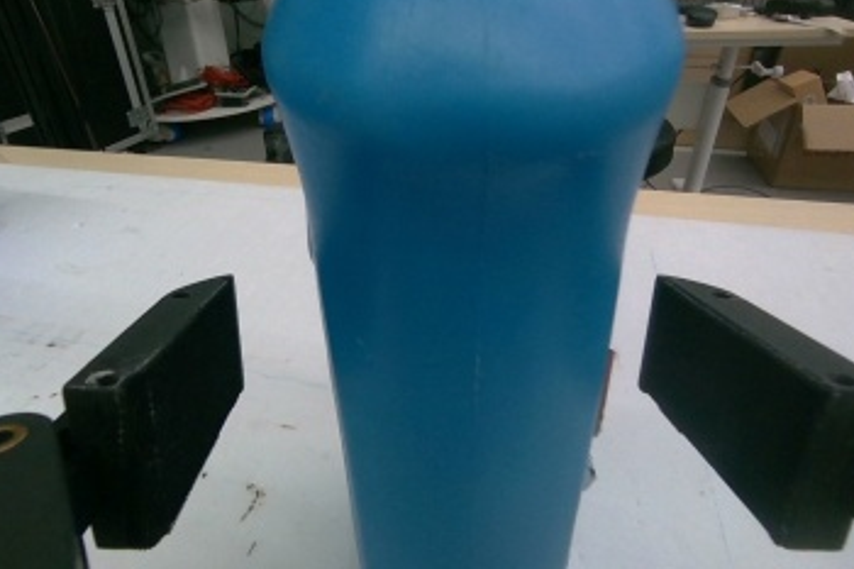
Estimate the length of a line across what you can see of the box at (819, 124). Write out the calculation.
Real size ≈ 34.4 cm
Opposite edges: (816, 189), (822, 86)
Apparent size = √((822 - 816)² + (189 - 86)²) = 103 px
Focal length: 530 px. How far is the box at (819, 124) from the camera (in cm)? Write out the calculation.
Depth = focal length × real size / apparent size = 530 × 34.4 / 103 = 177.0 cm
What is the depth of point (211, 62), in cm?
261.8
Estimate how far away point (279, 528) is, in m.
0.179
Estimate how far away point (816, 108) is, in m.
1.732
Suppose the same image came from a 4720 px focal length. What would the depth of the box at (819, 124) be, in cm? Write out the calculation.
Depth = focal length × real size / apparent size = 4720 × 34.4 / 103 = 1576.4 cm
